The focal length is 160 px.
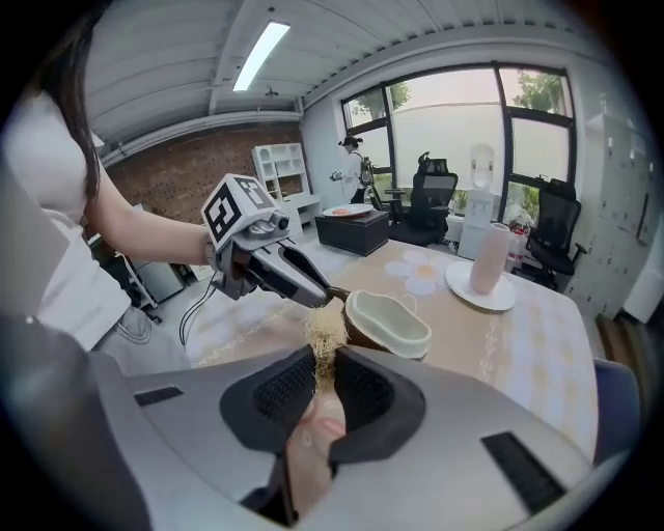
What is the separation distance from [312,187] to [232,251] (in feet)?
12.412

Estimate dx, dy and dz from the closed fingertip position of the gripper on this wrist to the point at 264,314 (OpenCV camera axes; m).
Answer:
(-0.118, 0.037, 0.181)

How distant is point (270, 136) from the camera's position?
2496 millimetres

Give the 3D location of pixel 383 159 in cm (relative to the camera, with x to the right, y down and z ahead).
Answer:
(95.0, -188.1, 228.8)

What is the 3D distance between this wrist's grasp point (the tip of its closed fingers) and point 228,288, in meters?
0.166

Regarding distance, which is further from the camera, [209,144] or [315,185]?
[315,185]

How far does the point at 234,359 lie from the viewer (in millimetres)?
206

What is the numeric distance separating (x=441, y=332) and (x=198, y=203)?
3.352 metres

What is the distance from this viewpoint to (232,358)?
0.208 metres

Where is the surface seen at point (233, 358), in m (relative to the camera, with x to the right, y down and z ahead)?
(-0.150, 0.143, 0.208)

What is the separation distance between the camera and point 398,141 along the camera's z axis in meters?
1.927

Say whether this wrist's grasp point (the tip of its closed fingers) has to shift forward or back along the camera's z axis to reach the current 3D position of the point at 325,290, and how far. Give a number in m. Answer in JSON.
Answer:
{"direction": "forward", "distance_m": 0.080}

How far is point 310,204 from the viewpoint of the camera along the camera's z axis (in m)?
3.315

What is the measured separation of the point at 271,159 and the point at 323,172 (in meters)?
1.083

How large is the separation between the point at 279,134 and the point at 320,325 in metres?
3.889

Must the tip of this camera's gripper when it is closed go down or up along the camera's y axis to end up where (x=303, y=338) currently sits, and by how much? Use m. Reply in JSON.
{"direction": "down", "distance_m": 0.056}

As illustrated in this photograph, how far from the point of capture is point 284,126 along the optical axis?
8.426ft

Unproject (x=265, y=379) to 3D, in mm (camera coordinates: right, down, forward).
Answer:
(-27, 47, 56)

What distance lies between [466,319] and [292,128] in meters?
4.112

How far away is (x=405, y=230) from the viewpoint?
1.457 metres

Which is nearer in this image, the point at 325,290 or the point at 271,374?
the point at 271,374

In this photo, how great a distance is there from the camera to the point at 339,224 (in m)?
0.435

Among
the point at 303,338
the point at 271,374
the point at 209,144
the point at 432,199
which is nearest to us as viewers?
the point at 271,374

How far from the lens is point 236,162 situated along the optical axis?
91.54 inches

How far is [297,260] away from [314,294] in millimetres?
74

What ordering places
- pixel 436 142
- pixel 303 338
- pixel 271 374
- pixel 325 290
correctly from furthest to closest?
pixel 436 142
pixel 303 338
pixel 325 290
pixel 271 374

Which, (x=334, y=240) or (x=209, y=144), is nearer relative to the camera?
(x=334, y=240)
